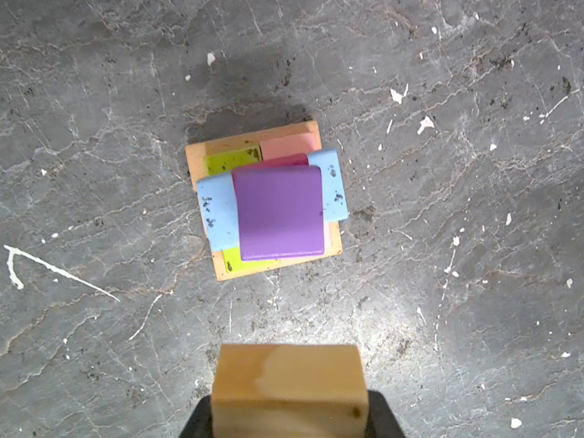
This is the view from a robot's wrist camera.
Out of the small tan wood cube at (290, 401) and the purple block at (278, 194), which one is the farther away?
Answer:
The purple block.
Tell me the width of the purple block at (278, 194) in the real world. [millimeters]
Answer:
32 mm.
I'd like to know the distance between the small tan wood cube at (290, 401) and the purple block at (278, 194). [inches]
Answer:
3 in.
